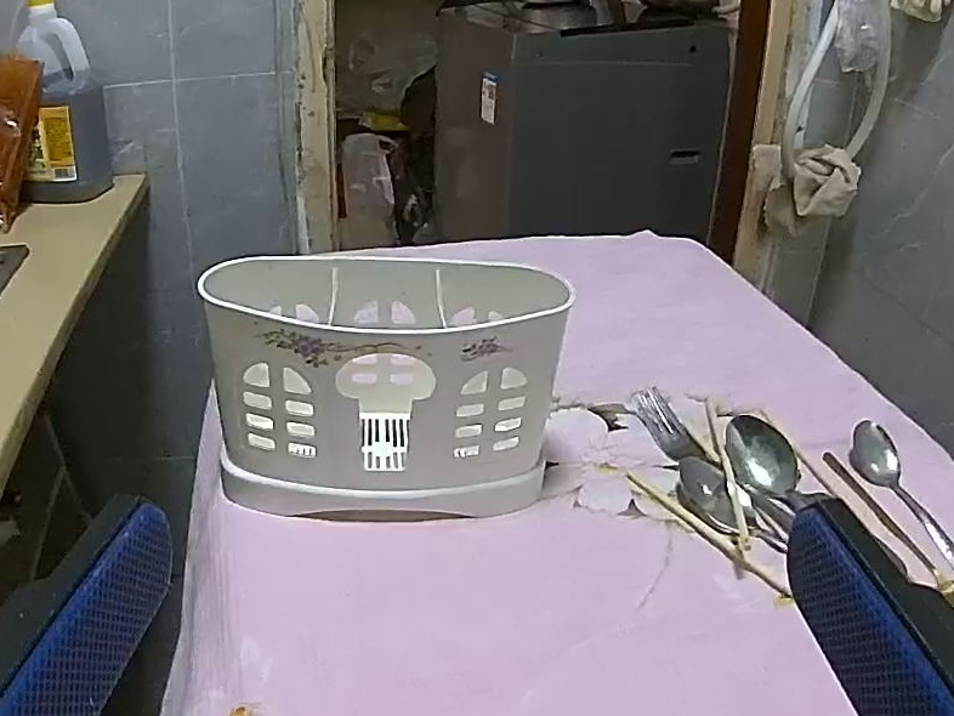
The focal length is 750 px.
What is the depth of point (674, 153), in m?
1.506
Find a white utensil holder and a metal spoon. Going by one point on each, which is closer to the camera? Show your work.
White utensil holder: pixel (373, 385), depth: about 35.4 cm
Metal spoon: pixel (872, 450), depth: about 42.0 cm
Compare the depths: 35.4 < 42.0
Closer: white utensil holder
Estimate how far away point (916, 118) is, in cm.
94.0
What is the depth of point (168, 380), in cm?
103.8
